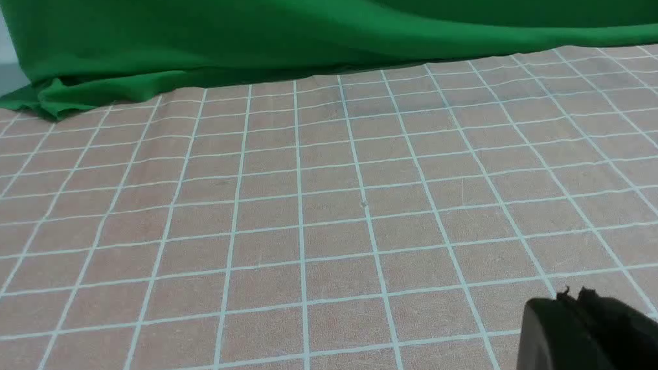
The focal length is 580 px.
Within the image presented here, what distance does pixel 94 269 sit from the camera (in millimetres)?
390

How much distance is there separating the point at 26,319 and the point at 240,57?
365 mm

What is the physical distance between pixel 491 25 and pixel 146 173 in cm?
39.7

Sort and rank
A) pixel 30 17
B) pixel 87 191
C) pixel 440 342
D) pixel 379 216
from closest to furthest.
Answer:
1. pixel 440 342
2. pixel 379 216
3. pixel 87 191
4. pixel 30 17

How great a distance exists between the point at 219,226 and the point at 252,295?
0.263 feet

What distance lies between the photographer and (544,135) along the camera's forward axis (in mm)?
495

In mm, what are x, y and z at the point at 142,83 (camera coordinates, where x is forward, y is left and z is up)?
(621, 194, 106)

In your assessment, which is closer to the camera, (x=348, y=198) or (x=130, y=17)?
(x=348, y=198)

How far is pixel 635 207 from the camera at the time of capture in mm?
398

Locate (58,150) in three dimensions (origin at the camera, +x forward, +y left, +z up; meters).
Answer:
(0.542, 0.244, 0.031)

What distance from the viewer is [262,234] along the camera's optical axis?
408 millimetres

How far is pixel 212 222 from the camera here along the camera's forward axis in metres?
0.425

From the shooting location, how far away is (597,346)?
0.093 m

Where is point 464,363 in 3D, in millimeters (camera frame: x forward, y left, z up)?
(298, -70, -92)

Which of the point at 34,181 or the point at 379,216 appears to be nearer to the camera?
the point at 379,216

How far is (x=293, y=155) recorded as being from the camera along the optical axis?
499 mm

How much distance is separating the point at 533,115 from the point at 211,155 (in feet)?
0.952

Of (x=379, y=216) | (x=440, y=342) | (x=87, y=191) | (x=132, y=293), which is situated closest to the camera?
(x=440, y=342)

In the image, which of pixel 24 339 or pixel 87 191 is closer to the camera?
pixel 24 339

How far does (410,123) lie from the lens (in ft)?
1.747

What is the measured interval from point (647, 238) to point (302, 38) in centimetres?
39.5

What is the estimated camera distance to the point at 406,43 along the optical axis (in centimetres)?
63.4

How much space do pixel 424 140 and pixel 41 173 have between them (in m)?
0.328
